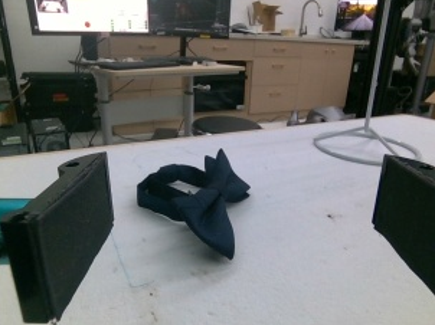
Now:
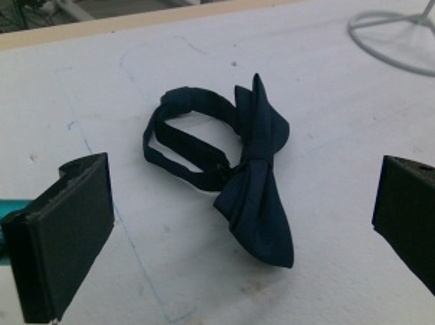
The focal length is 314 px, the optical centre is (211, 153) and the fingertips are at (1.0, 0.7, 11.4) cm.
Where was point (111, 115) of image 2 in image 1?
[120, 183]
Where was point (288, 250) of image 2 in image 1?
[230, 241]
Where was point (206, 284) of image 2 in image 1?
[165, 269]
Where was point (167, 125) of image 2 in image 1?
[156, 182]
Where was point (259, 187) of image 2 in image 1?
[209, 200]
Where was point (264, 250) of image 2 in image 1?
[210, 237]
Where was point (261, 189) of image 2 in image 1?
[210, 201]
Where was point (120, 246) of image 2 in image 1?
[106, 247]
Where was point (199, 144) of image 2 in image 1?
[176, 192]
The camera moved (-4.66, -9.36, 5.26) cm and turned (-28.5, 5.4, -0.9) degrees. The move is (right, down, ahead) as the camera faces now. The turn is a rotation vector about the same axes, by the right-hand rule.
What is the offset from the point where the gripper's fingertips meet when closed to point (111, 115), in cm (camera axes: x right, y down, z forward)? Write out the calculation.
In image 1: (120, 183)
Lens distortion: small
With the camera's turn undone = (120, 183) rotated by (28.5, -5.4, 0.9) degrees = (78, 16)
Parallax in y = 16 - 115 = -99 px
Pixels from centre = 16 - 153 = -137 px
Depth = (focal length * move down - pixels from centre * move ahead) / parallax = (314 * (-9.36) - (-137) * 5.26) / (-99) = (-2939.04 - (-720.62)) / (-99) = -2218.42 / (-99) = 22.4 cm
Right of the camera = (x - centre x) * depth / focal length = (111 - 211) * 22.4 / 314 = -7.1 cm
Down from the camera = (y - centre y) * depth / focal length = (115 - 153) * 22.4 / 314 = -2.7 cm
Offset = (right, down, depth) - fingertips = (-7.1, -2.7, 22.4) - (1.0, 0.7, 11.4) = (-8.1, -3.4, 11.0) cm
Between the fingers? no
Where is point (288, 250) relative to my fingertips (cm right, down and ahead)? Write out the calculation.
In image 1: (230, 241)
Lens distortion: small
With the camera's turn undone = (230, 241) rotated by (28.5, -5.4, 0.9) degrees = (200, 81)
Parallax in y = 81 - 250 = -169 px
Pixels from centre = 81 - 153 = -72 px
Depth = (focal length * move down - pixels from centre * move ahead) / parallax = (314 * (-9.36) - (-72) * 5.26) / (-169) = (-2939.04 - (-378.72)) / (-169) = -2560.32 / (-169) = 15.1 cm
Right of the camera = (x - centre x) * depth / focal length = (288 - 211) * 15.1 / 314 = 3.7 cm
Down from the camera = (y - centre y) * depth / focal length = (250 - 153) * 15.1 / 314 = 4.7 cm
Offset = (right, down, depth) - fingertips = (3.7, 4.7, 15.1) - (1.0, 0.7, 11.4) = (2.7, 4.0, 3.7) cm
Between the fingers? no
